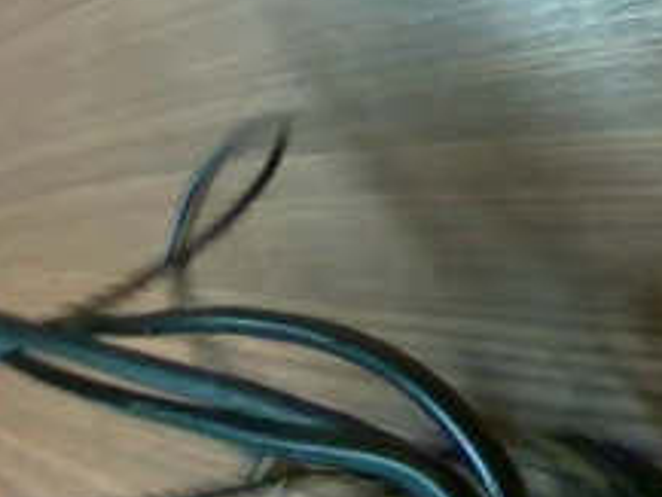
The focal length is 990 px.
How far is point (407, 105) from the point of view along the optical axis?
10.37 inches

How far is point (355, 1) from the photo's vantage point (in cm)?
27.0

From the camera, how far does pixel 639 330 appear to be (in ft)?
0.723

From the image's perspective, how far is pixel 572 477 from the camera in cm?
24.6

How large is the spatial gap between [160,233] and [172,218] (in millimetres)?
12

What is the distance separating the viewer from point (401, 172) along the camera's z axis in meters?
0.270

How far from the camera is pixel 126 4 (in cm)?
35.8

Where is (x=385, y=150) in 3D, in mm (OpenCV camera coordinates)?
(16, -27, 274)

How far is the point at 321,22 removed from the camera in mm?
283

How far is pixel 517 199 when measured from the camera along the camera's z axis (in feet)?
0.790

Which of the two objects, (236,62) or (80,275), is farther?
(80,275)

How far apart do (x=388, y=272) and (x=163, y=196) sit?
0.114 metres

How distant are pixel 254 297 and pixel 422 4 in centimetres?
12.5

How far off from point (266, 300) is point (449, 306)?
3.23 inches

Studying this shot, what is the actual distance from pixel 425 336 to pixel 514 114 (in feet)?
0.238

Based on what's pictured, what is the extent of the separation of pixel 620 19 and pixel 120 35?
0.210 m

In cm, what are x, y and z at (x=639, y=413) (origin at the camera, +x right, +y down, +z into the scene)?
(7.2, 3.9, 22.5)

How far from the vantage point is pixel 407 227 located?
273 mm

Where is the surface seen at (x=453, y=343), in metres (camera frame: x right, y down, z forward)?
(0.034, 0.026, 0.269)
